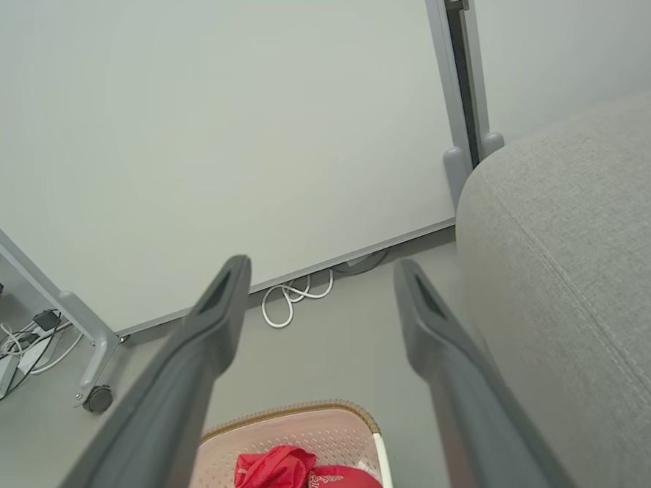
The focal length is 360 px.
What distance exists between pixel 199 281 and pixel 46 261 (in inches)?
13.78

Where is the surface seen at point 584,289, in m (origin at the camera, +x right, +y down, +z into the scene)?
(0.184, 0.033, 0.251)

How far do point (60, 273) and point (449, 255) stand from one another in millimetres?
923

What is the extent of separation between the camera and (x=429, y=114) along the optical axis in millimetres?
684

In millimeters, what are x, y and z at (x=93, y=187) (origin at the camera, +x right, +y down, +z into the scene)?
(-475, -117, 725)

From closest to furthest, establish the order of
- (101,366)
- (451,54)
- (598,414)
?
1. (598,414)
2. (451,54)
3. (101,366)

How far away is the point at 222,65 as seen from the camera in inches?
24.32

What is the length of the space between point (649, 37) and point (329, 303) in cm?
80.9

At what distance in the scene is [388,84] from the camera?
650 millimetres

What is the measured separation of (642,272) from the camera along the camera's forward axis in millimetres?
229

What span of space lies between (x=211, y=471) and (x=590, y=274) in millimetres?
530

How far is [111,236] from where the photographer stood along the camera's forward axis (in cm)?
79.1

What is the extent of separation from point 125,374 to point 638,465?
40.87 inches

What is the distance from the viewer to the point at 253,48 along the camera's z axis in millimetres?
605

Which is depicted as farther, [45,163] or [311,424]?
[45,163]

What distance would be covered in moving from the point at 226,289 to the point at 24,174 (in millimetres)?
854

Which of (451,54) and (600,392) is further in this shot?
(451,54)

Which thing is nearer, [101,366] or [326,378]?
[326,378]

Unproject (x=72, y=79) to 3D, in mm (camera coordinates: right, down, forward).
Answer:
(-441, -287, 614)

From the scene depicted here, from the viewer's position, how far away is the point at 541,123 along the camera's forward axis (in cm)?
70.1

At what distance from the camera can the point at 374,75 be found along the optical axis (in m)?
0.640

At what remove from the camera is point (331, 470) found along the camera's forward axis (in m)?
0.479

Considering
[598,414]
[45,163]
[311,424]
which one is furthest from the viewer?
[45,163]
